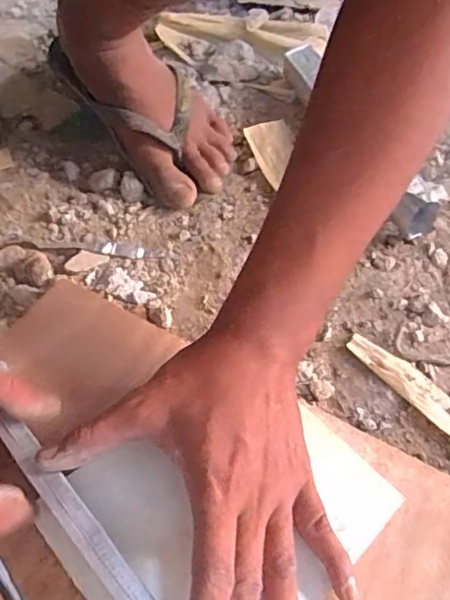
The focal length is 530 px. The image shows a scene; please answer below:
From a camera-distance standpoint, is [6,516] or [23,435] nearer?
[6,516]

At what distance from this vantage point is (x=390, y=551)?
29.7 centimetres

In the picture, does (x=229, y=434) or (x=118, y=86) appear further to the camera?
(x=118, y=86)

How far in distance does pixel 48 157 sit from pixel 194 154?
0.488 ft

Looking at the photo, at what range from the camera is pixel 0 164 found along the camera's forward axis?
0.521 metres

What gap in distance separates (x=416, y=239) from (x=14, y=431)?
346 mm

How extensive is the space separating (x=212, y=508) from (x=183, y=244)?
255mm

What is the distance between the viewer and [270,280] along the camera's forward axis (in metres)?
0.284

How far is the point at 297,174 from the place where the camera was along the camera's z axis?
28.1 cm

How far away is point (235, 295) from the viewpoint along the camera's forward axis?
29.3 cm

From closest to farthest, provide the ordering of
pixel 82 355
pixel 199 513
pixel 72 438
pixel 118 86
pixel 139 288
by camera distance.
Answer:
pixel 199 513, pixel 72 438, pixel 82 355, pixel 139 288, pixel 118 86

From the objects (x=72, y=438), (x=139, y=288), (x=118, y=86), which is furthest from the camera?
(x=118, y=86)

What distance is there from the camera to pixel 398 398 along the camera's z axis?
372 mm

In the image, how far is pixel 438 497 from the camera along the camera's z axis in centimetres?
31.5

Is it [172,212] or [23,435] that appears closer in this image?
[23,435]

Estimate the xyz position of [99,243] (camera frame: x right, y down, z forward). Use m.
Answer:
(-0.107, -0.047, 0.457)

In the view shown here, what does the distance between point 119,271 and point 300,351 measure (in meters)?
0.196

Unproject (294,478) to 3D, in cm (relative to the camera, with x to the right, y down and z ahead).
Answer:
(3.8, 9.9, 29.1)

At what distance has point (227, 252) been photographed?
452 millimetres

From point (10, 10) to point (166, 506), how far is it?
64.3 cm

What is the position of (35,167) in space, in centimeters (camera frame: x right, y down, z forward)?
(-18.3, -12.7, 51.9)

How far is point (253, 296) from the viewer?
287 millimetres

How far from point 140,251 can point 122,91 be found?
0.468 ft
